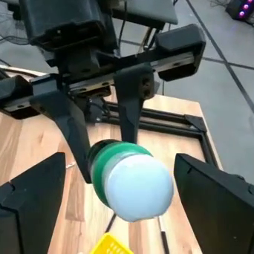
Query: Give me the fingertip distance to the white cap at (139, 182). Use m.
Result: About 0.016 m from the white cap at (139, 182).
